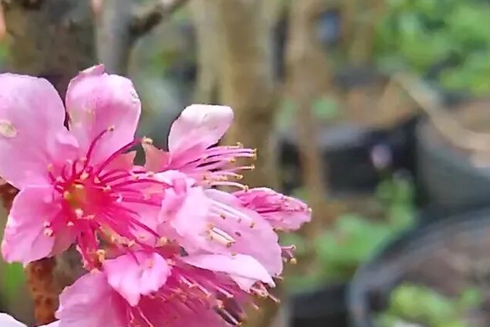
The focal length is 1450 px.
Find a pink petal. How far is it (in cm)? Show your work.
Pixel: (21, 128)
Opposite edges: (16, 74), (28, 185)
Apparent size = √((28 − 16)² + (185 − 74)²) = 112 px
Physical size ≈ 1.4 cm
Distance = focal length × physical size ÷ apparent size = 1450 × 1.4 ÷ 112 = 18.1 cm
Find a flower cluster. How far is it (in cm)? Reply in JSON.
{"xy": [128, 287], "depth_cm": 17.8}
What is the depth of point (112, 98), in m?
0.187
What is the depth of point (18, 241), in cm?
18.3
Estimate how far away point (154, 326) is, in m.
0.186
